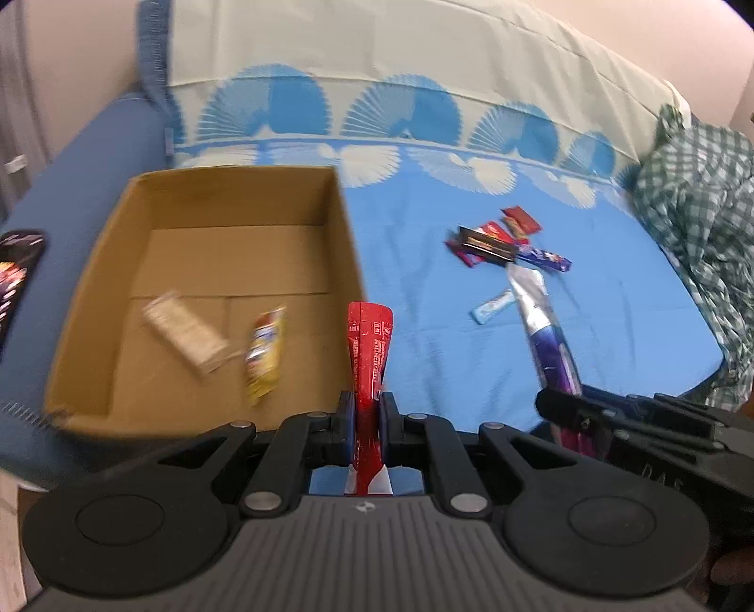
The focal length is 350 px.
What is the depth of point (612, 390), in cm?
43.9
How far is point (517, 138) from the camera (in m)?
0.75
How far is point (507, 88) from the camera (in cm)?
65.4
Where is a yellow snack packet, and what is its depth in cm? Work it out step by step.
Pixel: (263, 358)
Opposite edges: (246, 354), (280, 357)
Apparent size = √((280 − 246)² + (357 − 354)²) = 34 px
Actual size ≈ 3.5 cm
Distance = focal length × actual size / apparent size = 350 × 3.5 / 34 = 36.0 cm
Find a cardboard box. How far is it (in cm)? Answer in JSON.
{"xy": [241, 241], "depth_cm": 46.7}
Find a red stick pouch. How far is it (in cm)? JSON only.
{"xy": [370, 321], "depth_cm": 16.8}
